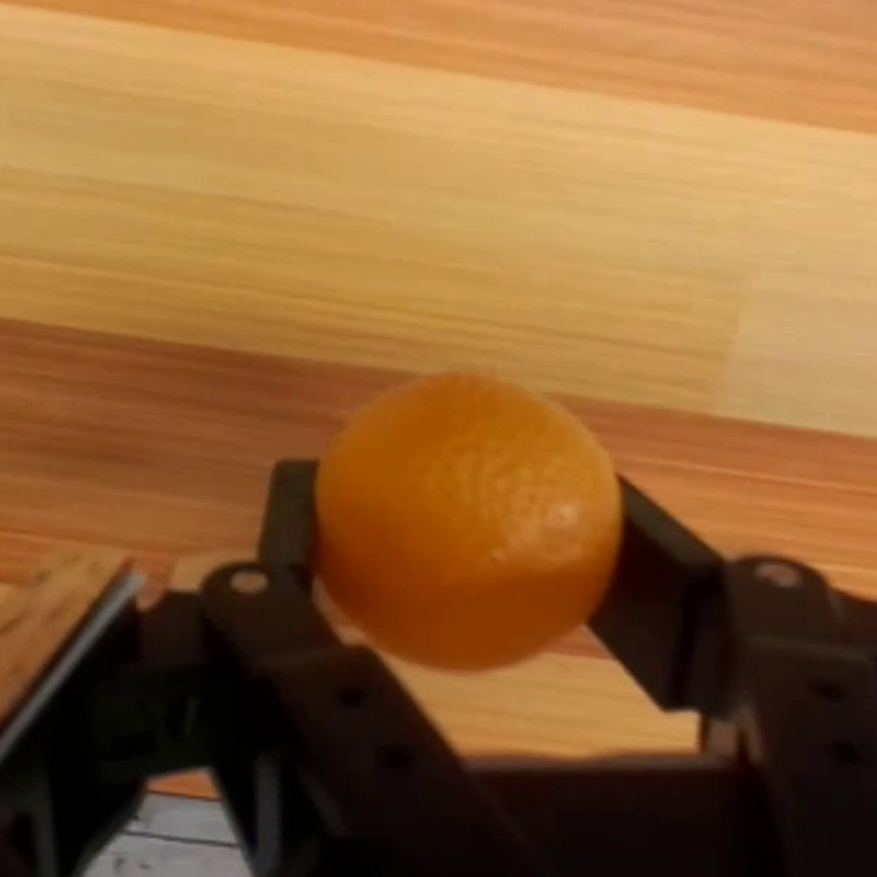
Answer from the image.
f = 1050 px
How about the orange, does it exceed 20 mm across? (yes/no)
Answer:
yes
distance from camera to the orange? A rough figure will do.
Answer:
138 mm
